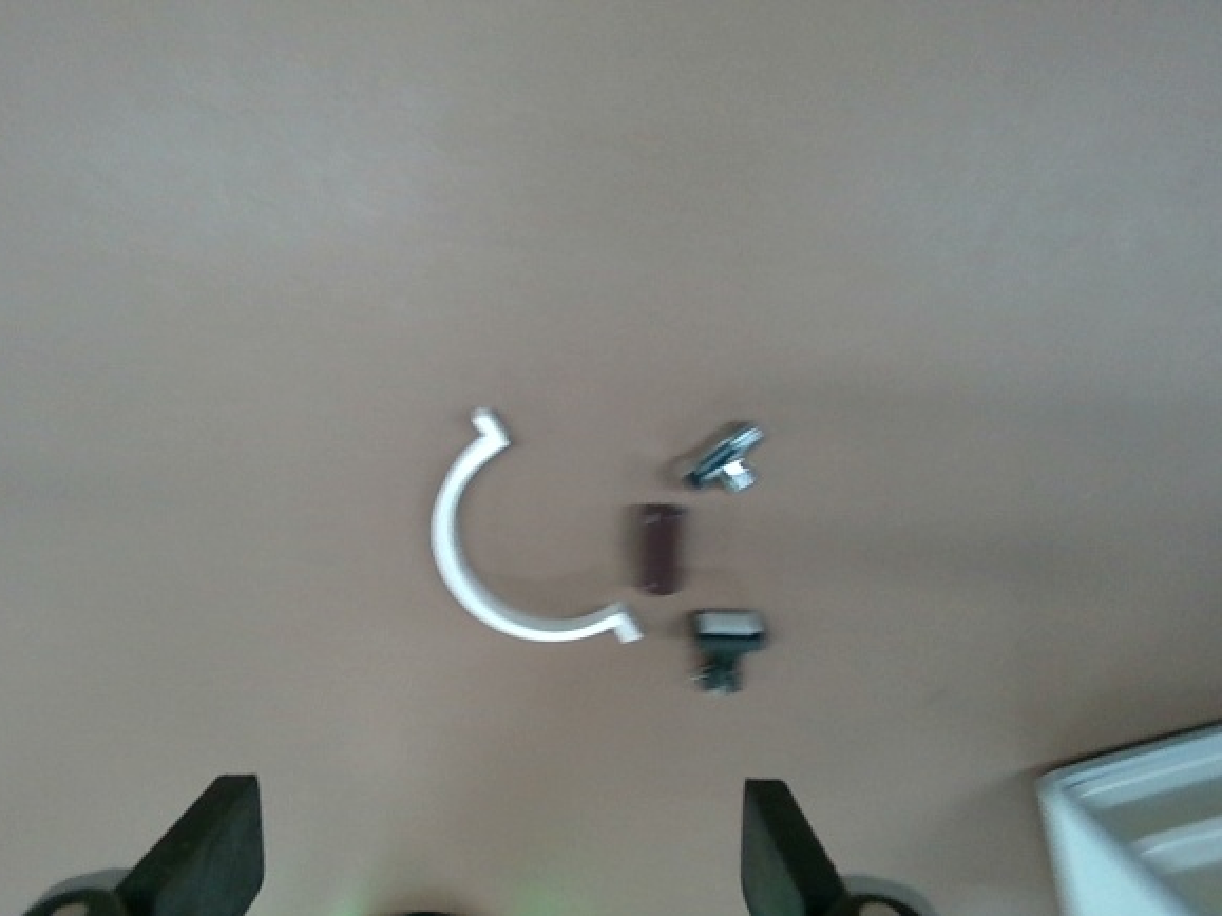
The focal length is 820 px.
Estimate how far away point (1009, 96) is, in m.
0.507
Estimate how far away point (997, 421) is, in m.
0.567
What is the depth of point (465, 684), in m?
0.636
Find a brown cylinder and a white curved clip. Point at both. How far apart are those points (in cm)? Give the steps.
Brown cylinder: pixel (661, 518), depth ~ 57.0 cm
White curved clip: pixel (530, 627), depth ~ 60.1 cm
Difference in the image plane ~ 12.2 cm
Depth difference = 60.1 - 57.0 = 3.1 cm
Distance = sqrt(difference in the image plane**2 + depth difference**2) = sqrt(12.2**2 + 3.1**2) = 12.6 cm
